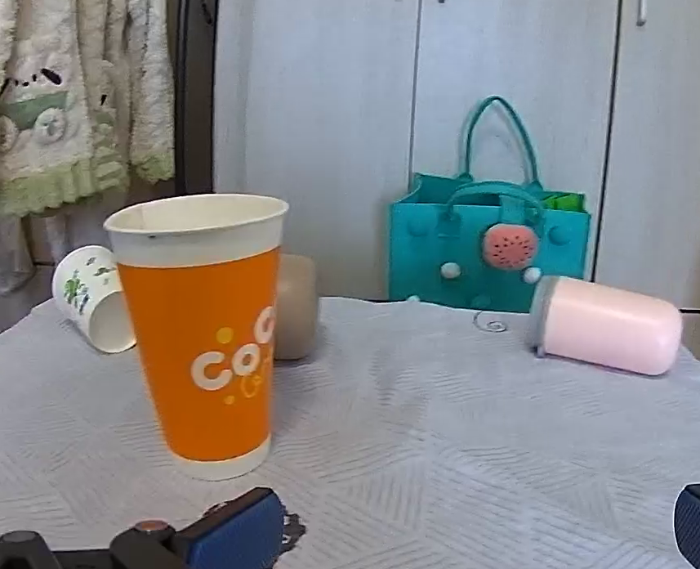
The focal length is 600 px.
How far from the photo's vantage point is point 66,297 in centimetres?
45.6

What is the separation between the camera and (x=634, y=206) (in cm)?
102.8

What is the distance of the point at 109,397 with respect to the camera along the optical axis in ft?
1.24

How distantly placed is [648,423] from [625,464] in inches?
2.26

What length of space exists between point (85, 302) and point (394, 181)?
695 millimetres

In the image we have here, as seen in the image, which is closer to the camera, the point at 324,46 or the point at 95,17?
the point at 95,17

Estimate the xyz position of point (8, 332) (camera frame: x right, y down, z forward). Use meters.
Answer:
(-0.309, 0.032, 0.482)

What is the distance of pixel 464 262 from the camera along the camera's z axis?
0.88m

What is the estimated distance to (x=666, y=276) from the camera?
1060 mm

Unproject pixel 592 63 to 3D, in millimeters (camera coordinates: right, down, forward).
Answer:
(407, -402, 962)

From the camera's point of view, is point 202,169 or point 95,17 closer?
point 95,17

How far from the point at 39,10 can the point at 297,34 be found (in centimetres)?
44.7

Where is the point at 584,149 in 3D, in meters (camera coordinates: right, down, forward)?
(0.405, -0.249, 1.005)

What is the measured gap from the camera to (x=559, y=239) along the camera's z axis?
0.84 m

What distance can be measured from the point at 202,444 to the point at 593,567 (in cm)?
19.5

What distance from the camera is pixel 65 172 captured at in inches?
30.18

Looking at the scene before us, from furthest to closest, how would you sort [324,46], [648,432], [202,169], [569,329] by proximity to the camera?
[202,169] > [324,46] > [569,329] > [648,432]

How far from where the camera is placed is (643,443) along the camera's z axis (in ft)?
1.06

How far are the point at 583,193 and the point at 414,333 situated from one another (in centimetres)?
68.1

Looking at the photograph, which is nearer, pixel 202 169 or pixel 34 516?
pixel 34 516

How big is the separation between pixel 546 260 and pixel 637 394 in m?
0.49

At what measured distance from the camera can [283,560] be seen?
241 millimetres

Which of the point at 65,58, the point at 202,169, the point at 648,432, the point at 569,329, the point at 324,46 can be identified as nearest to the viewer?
the point at 648,432
